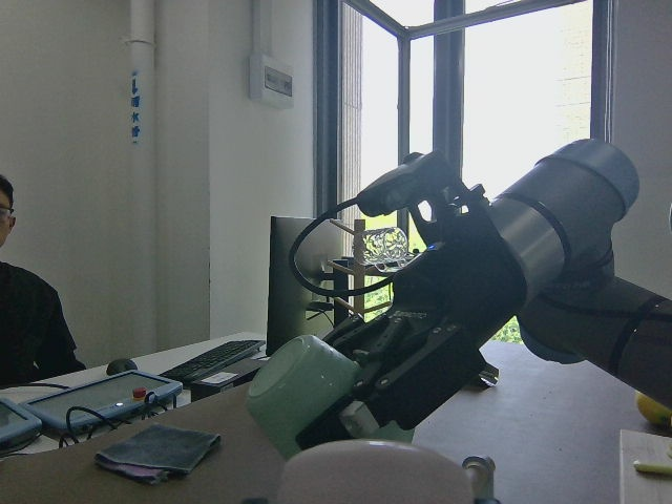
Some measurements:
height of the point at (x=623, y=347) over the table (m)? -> 0.230 m
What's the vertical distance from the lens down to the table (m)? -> 0.325 m
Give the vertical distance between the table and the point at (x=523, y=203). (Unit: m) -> 0.340 m
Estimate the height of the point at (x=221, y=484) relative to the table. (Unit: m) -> 0.000 m
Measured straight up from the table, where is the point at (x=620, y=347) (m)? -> 0.229 m
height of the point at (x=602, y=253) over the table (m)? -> 0.303 m
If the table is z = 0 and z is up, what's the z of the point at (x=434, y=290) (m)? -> 0.280 m
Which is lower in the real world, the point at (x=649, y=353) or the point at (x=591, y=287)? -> The point at (x=649, y=353)
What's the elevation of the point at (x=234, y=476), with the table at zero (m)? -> 0.000 m
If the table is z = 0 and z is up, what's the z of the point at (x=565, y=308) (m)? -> 0.255 m
